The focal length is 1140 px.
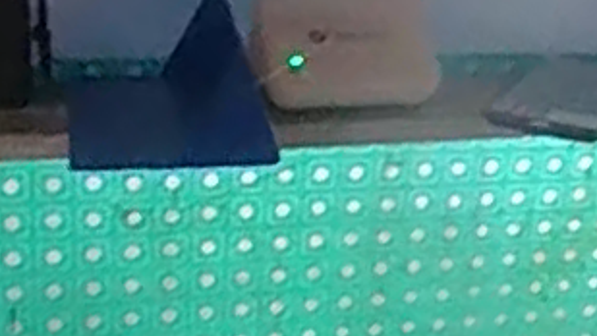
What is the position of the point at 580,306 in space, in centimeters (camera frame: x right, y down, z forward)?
(24.5, 12.0, 98.2)

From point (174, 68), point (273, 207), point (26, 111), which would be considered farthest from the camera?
point (273, 207)

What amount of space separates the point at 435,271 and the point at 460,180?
0.269 ft

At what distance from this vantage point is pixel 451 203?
2.993 ft

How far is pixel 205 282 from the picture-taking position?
885 mm

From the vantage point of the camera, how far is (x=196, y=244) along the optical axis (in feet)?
2.86

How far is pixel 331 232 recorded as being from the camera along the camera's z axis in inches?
35.38

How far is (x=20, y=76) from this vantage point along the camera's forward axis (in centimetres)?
74.7

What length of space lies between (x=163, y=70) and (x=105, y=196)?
0.10m

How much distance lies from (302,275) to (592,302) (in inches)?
10.46

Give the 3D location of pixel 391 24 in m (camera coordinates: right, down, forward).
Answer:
(0.062, -0.096, 0.760)

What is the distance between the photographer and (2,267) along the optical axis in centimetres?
84.6

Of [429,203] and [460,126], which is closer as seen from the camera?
[460,126]

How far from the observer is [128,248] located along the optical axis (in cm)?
86.1

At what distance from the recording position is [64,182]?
2.704 ft

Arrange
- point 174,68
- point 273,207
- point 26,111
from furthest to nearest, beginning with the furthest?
point 273,207
point 174,68
point 26,111

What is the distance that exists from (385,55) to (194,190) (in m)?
0.19

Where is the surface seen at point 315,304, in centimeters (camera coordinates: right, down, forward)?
(1.4, 10.9, 92.1)

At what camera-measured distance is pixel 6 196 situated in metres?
0.81

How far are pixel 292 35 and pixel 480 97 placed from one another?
0.14m

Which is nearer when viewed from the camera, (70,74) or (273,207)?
(70,74)

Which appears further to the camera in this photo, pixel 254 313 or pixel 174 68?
pixel 254 313

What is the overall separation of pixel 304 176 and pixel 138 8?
181 millimetres
